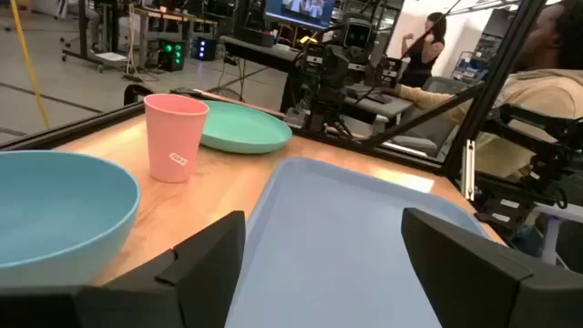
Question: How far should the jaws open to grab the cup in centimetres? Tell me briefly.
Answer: Somewhere near 6.7 cm.

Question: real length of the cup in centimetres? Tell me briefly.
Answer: 12.4 cm end to end.

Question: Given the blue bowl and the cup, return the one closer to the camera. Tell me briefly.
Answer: The blue bowl is closer.

